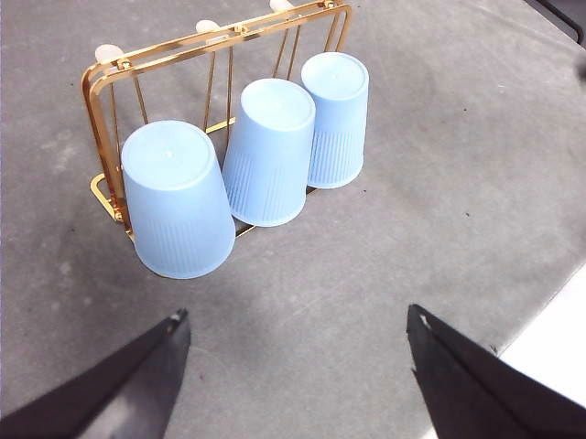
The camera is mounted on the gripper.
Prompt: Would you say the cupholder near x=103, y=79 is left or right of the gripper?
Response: left

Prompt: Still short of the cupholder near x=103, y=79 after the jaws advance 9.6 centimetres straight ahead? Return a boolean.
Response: true

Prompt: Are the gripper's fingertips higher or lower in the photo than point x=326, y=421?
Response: higher

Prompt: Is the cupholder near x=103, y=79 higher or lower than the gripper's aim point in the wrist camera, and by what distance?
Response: up 6.2 centimetres

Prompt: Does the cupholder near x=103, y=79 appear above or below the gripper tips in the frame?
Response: above

